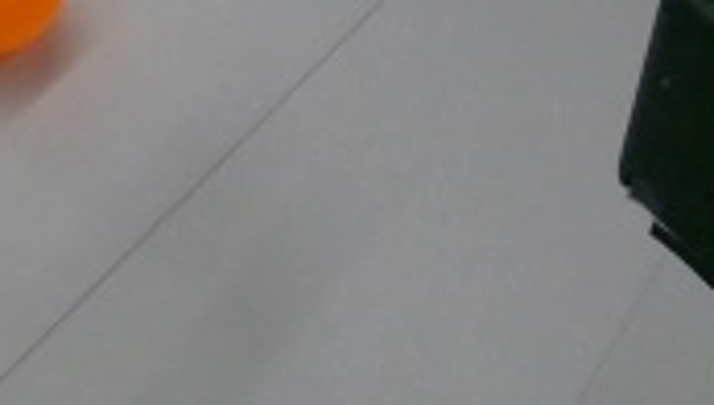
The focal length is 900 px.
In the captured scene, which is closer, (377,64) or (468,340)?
(468,340)

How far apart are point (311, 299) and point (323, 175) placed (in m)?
0.032

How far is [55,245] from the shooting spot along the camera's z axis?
7.50 inches

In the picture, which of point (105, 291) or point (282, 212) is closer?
point (105, 291)

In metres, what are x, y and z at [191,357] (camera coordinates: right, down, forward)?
(-0.034, 0.032, 0.187)

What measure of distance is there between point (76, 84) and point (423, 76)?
3.52 inches

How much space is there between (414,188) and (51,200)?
3.37 inches

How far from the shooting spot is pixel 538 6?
0.858 ft

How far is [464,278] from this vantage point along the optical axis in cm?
21.2

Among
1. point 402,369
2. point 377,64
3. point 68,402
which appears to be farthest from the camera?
point 377,64

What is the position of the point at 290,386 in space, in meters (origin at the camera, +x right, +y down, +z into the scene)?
(-0.014, 0.037, 0.190)

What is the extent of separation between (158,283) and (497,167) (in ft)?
0.290

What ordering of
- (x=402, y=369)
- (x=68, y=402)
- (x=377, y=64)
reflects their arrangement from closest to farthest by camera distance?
(x=68, y=402), (x=402, y=369), (x=377, y=64)

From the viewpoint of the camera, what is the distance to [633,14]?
10.53 inches

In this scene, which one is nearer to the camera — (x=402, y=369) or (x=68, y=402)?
(x=68, y=402)

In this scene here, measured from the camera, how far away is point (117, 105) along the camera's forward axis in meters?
0.212

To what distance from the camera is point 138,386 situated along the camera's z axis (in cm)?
18.1

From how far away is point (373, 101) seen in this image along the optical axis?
0.758ft

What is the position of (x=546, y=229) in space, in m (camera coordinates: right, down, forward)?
(0.043, 0.005, 0.224)

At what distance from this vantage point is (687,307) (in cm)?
22.3

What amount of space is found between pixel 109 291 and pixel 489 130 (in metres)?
0.104

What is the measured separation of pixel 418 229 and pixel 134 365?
0.240 ft

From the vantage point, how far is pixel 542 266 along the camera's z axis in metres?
0.219
